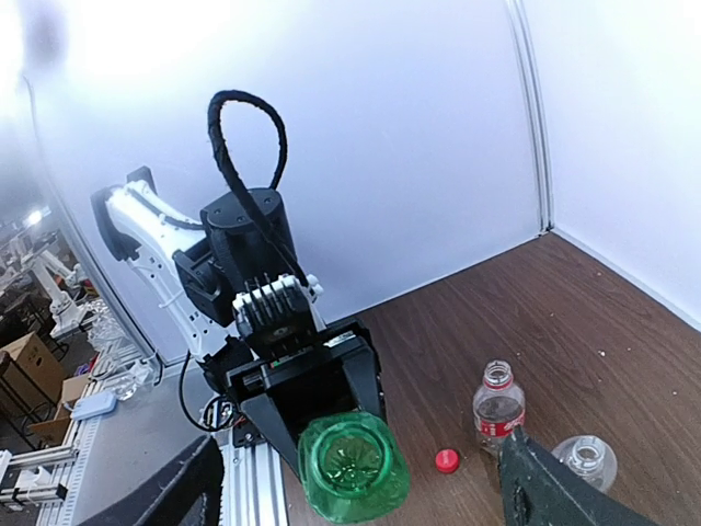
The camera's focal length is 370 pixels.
depth to the red label at pixel 500,430 (cm): 37.1
wrist-cam vertical offset from the tool axis to the green bottle at pixel 354,473 (cm; count down as positive): +5.8
TCP approach distance the red-labelled bottle at pixel 500,399 (cm): 20.8
approach-axis distance from the jaw tips to the green bottle at pixel 354,473 (cm): 3.4
the cap at pixel 446,459 along-axis distance ahead of gripper (cm): 22.5
the cap at pixel 446,459 in-plane gripper correction (cm; positive means right and down): (+11.5, +32.0)
the red-labelled bottle at pixel 500,399 side relative to gripper (left/right): right
the red label at pixel 500,430 lateral offset from jaws (cm; positive means right): +16.1
